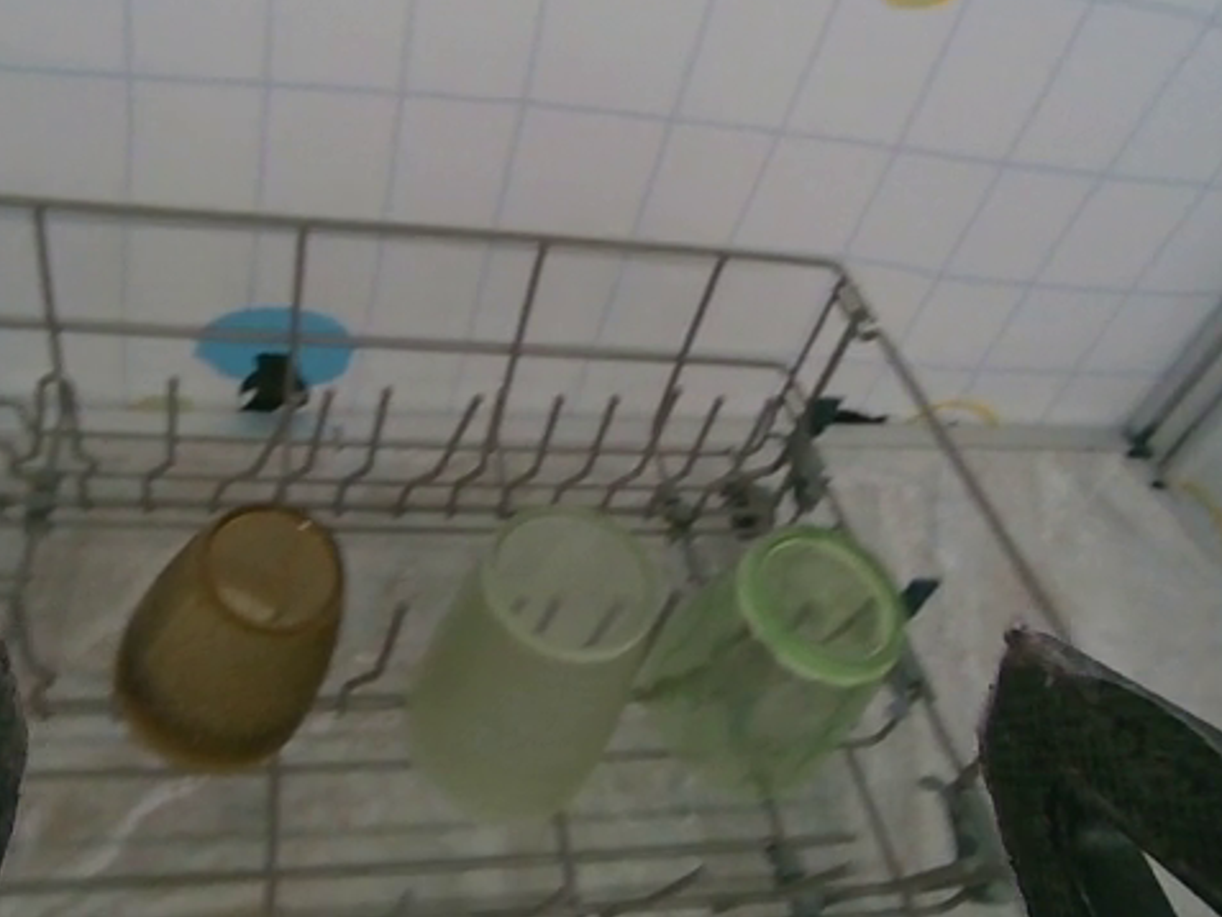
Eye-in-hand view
Sweeping a sheet leftward across the whole view, which ends up covered last: the amber cup or the pale translucent green plastic tumbler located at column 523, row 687?
the amber cup

Two claims: the pale translucent green plastic tumbler is to the left of the amber cup, or the pale translucent green plastic tumbler is to the right of the amber cup, from the camera's view. Which direction appears in the false claim: left or right?
left

